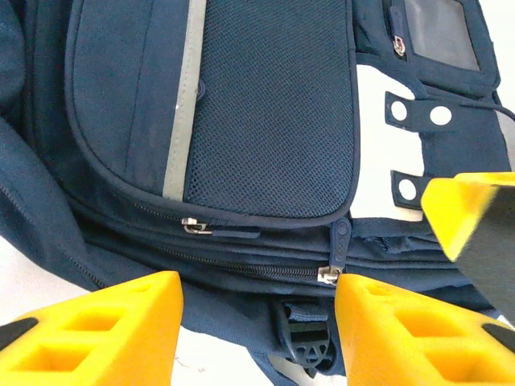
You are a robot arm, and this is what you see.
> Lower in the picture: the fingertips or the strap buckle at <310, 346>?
In the picture, the strap buckle at <310, 346> appears lower than the fingertips.
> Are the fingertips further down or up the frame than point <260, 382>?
The fingertips are further up in the frame.
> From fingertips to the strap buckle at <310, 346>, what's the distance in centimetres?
8.8 cm in a straight line.
